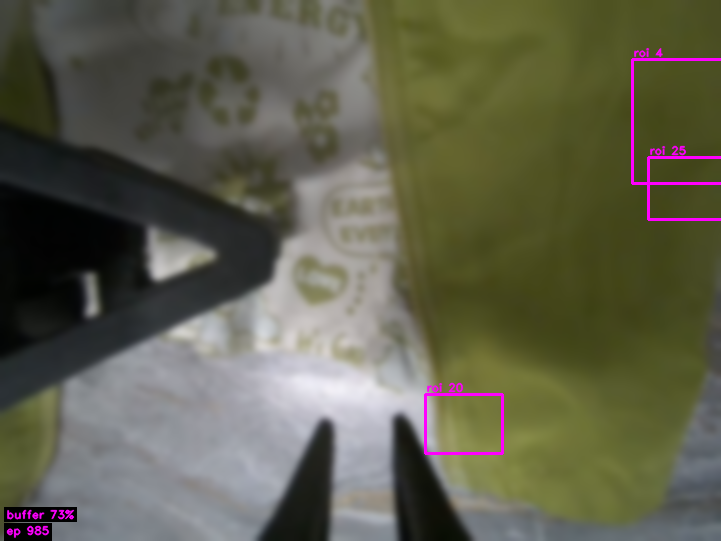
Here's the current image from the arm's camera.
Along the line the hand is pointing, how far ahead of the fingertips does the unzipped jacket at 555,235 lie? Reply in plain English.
Around 2.4 inches to go.
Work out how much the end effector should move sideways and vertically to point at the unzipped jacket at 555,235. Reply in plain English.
3.3 inches right and 1.5 inches up, roughly.
